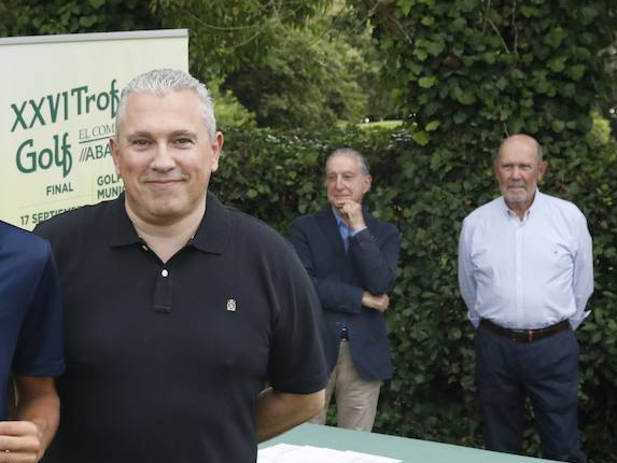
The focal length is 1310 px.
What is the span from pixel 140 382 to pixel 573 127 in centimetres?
592

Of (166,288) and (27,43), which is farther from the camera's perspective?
(27,43)

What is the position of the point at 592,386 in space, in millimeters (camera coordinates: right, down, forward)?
(1616, 888, 7639)

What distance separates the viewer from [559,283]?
6610mm

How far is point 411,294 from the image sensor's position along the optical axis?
815cm

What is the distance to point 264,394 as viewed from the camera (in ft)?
10.3

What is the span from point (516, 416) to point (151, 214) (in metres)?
4.36

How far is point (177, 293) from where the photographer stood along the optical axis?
2.79 m

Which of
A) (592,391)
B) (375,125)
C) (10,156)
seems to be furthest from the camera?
(375,125)

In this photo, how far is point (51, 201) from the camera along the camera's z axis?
6247 mm

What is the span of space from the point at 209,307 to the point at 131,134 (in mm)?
405

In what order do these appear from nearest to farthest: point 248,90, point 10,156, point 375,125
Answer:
point 10,156 → point 375,125 → point 248,90

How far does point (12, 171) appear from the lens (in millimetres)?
6134

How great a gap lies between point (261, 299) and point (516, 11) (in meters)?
5.75

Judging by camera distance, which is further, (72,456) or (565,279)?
(565,279)

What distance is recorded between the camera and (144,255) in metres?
2.80

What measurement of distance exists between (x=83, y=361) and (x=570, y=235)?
14.4 feet

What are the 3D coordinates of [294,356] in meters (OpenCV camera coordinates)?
(-0.03, 0.28, 2.97)

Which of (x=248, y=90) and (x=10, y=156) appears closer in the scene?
(x=10, y=156)

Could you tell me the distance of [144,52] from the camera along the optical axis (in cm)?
642

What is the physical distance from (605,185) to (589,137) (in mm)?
713

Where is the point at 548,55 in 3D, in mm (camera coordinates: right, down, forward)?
(1446, -1061, 8225)

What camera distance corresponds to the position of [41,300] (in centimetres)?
254
